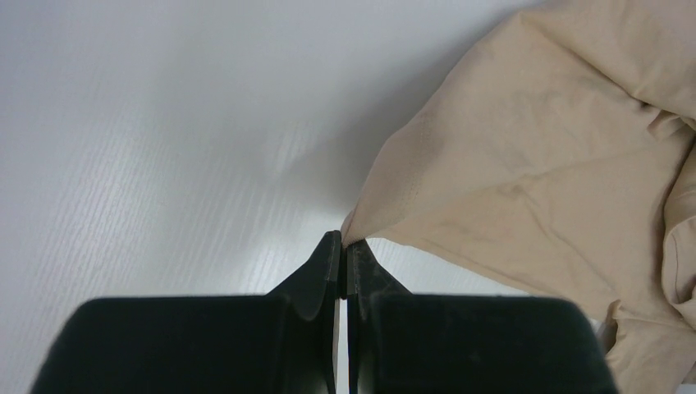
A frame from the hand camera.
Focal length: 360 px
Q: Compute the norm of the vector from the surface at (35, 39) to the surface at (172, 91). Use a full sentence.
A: The 3D distance between the surface at (35, 39) and the surface at (172, 91) comes to 7.1 centimeters.
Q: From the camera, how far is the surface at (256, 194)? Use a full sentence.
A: The depth at the surface at (256, 194) is 23.4 centimeters.
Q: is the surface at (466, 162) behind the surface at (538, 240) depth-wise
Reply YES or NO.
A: NO
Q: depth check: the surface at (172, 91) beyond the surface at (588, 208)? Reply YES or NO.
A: NO
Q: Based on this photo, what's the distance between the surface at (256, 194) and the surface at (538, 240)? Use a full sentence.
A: The real-world distance between the surface at (256, 194) and the surface at (538, 240) is approximately 23.4 centimeters.
